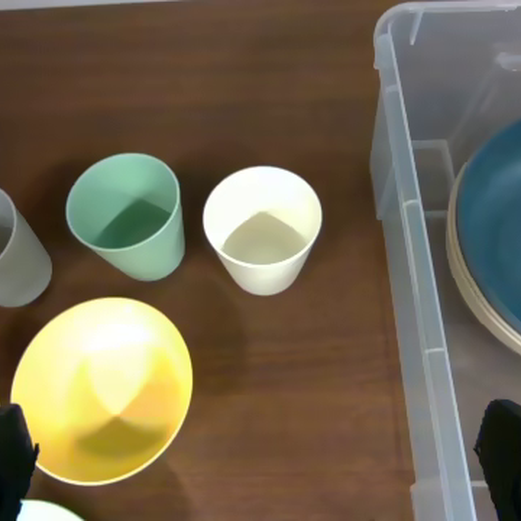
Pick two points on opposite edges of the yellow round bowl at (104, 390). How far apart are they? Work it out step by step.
Actual span ~ 11.9 cm
Edges: (71, 307), (138, 470)
Apparent span = sqrt((138 - 71)**2 + (470 - 307)**2) = 176 px
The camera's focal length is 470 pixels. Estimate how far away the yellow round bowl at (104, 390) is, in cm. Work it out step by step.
Distance from the camera = focal length * actual span / apparent span = 470 * 11.9 / 176 = 31.8 cm
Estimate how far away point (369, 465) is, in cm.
32.4
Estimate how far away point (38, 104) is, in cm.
46.7
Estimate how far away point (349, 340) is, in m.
0.359
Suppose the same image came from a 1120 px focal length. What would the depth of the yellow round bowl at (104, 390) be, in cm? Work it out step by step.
Distance from the camera = focal length * actual span / apparent span = 1120 * 11.9 / 176 = 75.7 cm
